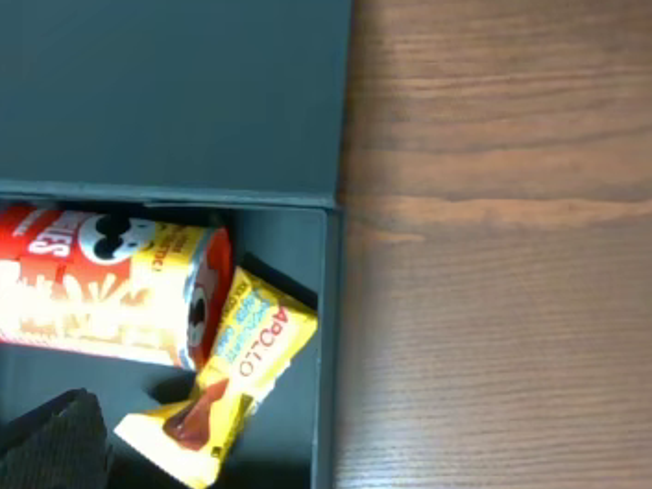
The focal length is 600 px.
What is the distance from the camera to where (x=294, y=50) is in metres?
0.282

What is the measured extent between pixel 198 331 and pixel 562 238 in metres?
0.196

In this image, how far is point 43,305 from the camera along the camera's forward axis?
27.5 cm

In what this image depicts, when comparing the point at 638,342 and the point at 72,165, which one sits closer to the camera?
the point at 72,165

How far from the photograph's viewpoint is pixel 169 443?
0.316 metres

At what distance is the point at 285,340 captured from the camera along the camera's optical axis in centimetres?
31.4

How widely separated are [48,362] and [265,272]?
12.9 cm

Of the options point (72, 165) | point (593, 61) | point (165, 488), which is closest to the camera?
point (72, 165)

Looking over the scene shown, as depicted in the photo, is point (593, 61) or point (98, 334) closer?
point (98, 334)

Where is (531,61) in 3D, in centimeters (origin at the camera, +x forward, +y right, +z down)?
(31.7, 11.4, -10.1)

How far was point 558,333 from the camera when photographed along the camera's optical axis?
32.3cm

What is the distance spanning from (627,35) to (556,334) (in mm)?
171

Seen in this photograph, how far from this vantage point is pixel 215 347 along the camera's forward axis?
12.35 inches

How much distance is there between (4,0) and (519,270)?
299 millimetres

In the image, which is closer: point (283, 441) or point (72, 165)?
point (72, 165)

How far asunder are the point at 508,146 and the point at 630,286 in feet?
0.339

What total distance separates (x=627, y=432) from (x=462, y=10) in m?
0.252

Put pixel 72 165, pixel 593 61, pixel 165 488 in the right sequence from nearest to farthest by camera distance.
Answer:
pixel 72 165
pixel 593 61
pixel 165 488

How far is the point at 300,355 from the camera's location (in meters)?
0.335

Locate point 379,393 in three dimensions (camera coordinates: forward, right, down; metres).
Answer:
(0.334, 0.030, 0.082)

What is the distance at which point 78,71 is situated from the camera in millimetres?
284

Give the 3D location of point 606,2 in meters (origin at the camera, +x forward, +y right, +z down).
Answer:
(0.312, 0.156, -0.134)

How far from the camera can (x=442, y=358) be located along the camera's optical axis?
329 mm
